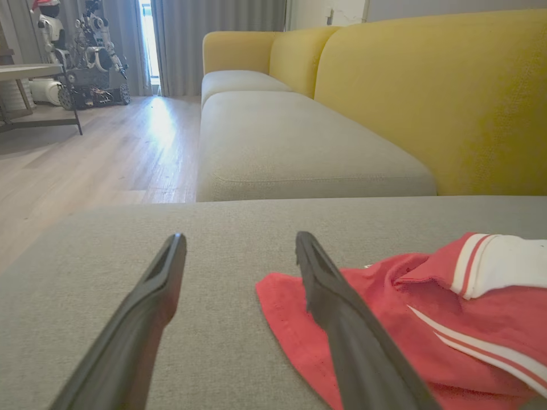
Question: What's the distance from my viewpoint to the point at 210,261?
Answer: 0.300 m

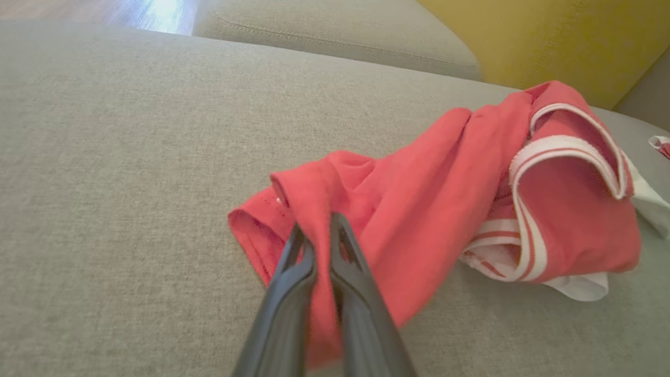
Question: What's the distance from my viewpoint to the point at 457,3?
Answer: 0.804 m

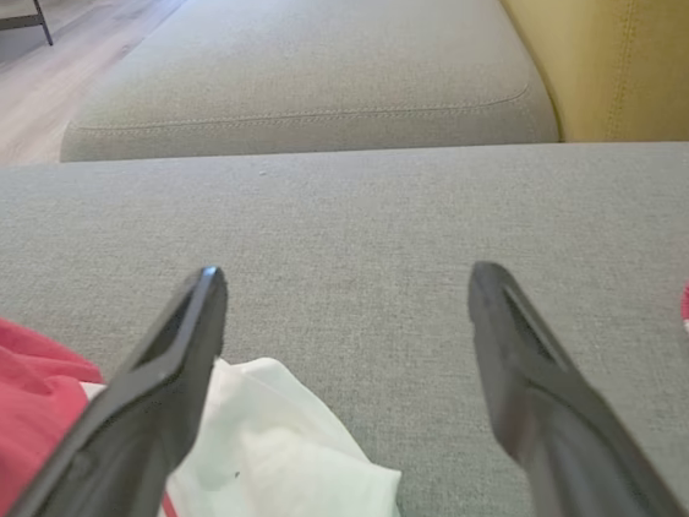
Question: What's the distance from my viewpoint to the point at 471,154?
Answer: 0.430 m

